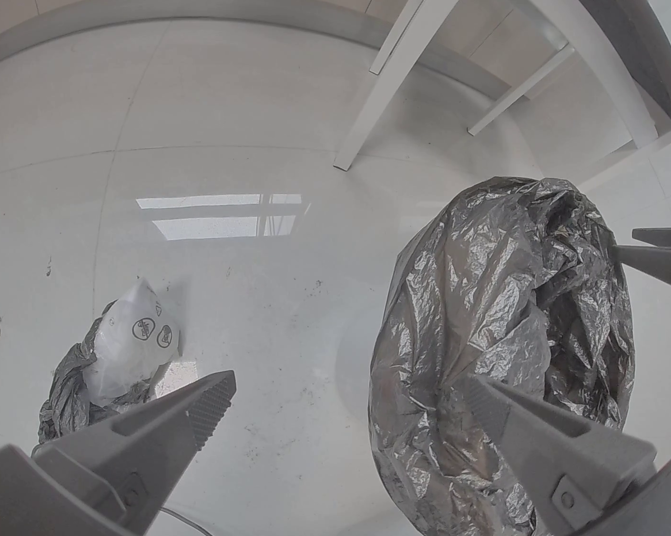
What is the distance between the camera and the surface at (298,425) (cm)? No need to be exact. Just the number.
28
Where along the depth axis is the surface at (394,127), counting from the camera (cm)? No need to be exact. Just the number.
49
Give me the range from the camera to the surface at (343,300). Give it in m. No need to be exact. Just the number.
0.35
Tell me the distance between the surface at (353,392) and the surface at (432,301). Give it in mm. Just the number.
257
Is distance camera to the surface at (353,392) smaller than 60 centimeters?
Yes
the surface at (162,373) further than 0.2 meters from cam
Yes
